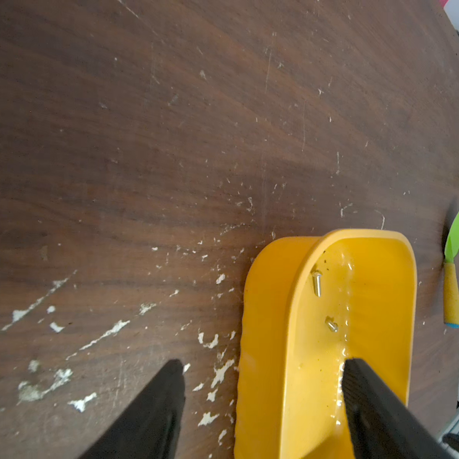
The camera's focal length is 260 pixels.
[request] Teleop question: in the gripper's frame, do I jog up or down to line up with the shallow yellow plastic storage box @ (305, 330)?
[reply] Down.
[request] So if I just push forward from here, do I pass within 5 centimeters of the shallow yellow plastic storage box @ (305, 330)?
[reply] Nope.
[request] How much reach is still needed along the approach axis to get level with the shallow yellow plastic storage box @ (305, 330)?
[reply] About 11.2 centimeters.
